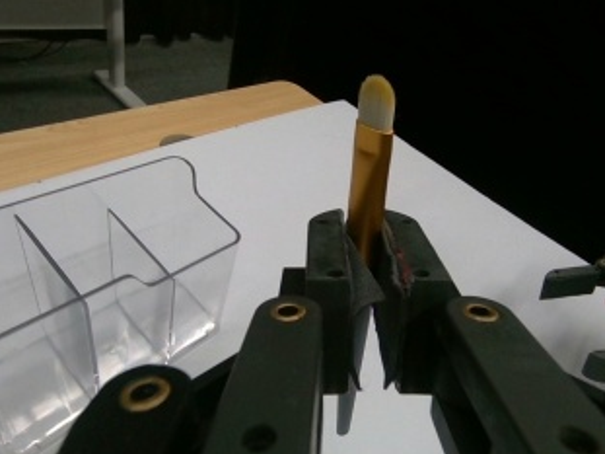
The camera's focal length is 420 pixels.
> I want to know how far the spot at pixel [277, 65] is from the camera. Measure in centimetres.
137.1 centimetres.
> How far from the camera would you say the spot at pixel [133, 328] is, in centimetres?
19.9 centimetres.
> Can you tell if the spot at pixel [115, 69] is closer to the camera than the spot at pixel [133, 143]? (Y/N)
N.
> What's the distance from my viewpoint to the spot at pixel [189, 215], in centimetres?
24.4 centimetres.
